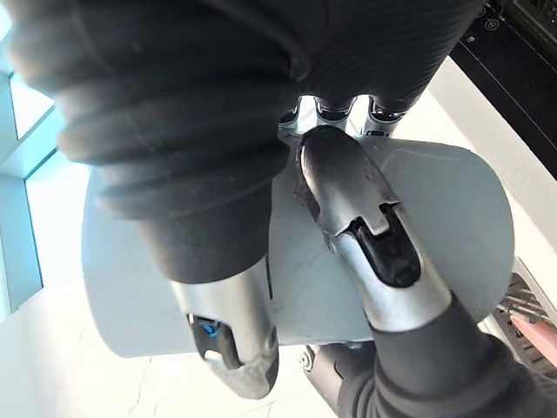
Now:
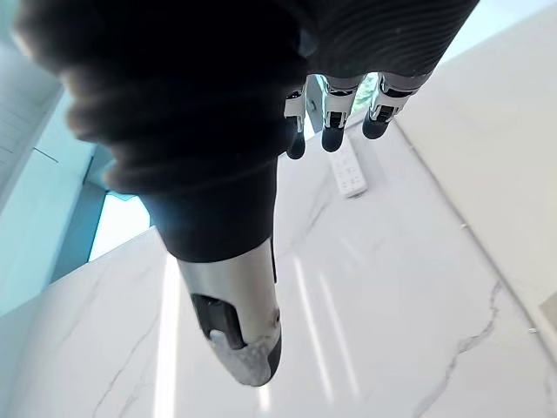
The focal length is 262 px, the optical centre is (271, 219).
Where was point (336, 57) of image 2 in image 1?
on the gripper
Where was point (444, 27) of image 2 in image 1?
on the gripper
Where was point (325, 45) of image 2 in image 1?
on the gripper
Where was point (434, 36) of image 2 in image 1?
on the gripper
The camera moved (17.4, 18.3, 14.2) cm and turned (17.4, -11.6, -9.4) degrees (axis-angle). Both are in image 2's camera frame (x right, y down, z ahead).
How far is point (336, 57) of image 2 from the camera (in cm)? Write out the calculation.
Match in image 1: it moves with the camera, so can't triangulate
Estimated depth ≈ 7.6 cm
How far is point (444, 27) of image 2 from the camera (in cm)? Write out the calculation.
Match in image 1: it moves with the camera, so can't triangulate
Estimated depth ≈ 7.0 cm
